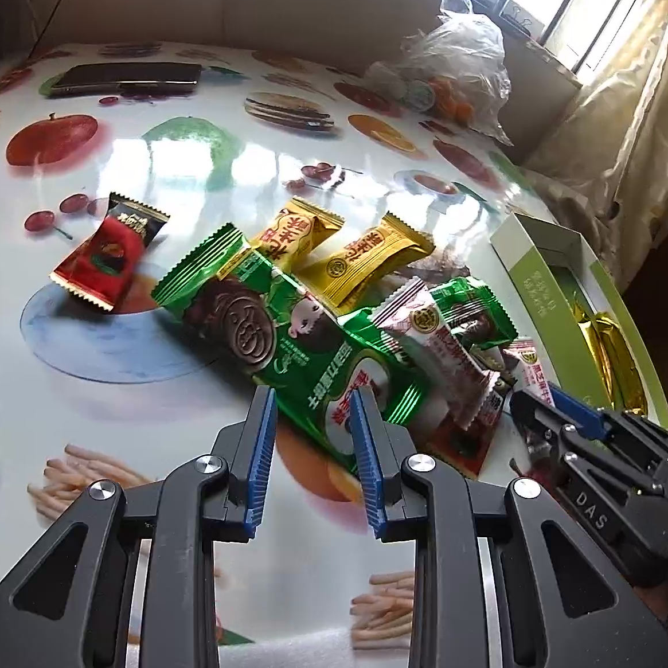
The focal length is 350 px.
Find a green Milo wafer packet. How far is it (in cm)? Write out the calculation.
Pixel: (225, 288)
Endpoints: (258, 382), (320, 305)
Apparent span = √((320 - 258)² + (382 - 305)²) = 99 px
Actual span ≈ 4.3 cm
Distance from the camera = focal length × actual span / apparent span = 350 × 4.3 / 99 = 15.2 cm
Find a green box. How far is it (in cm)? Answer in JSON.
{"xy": [543, 278], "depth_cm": 22.8}
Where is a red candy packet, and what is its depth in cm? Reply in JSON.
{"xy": [97, 273], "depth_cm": 14.5}
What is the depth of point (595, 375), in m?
0.182
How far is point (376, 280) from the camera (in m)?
0.191
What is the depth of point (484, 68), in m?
0.367
